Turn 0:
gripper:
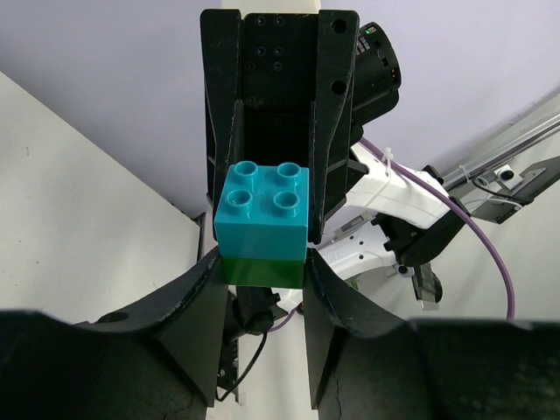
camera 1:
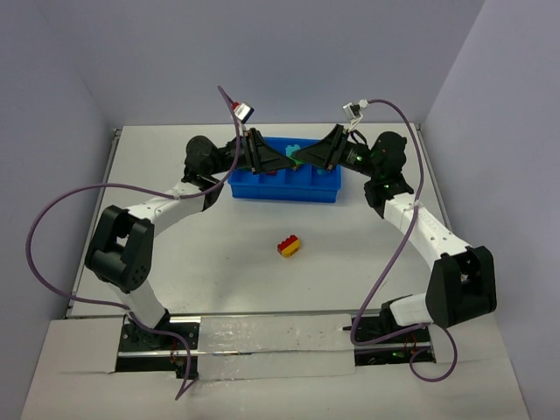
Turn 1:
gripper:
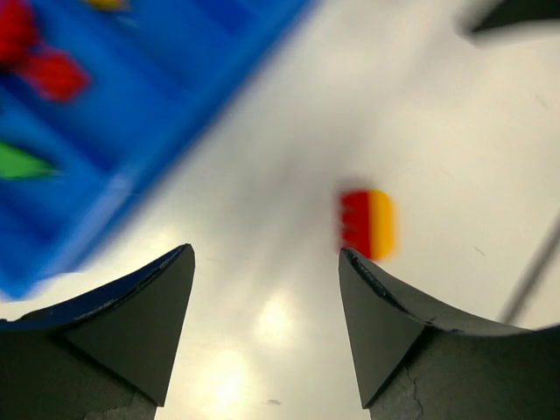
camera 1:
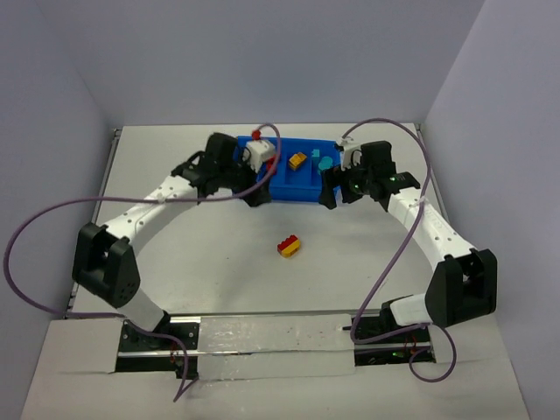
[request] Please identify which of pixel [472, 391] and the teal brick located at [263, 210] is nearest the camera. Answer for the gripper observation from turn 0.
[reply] pixel [472, 391]
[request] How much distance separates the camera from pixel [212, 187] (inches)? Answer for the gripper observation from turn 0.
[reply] 8.1
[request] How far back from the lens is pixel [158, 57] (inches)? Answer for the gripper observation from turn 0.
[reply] 22.9
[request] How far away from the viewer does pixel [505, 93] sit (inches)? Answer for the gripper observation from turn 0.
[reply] 26.8
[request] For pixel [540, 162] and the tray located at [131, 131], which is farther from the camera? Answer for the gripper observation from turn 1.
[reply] pixel [540, 162]
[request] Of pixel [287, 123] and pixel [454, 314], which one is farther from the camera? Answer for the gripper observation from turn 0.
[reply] pixel [454, 314]
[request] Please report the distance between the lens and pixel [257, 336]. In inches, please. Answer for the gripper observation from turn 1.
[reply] 12.4
